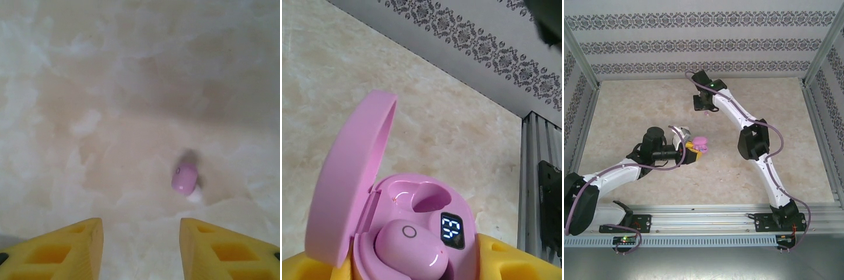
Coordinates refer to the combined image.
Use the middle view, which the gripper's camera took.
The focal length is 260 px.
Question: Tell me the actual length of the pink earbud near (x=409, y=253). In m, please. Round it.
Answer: 0.02

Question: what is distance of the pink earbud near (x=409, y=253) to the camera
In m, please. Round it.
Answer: 0.07

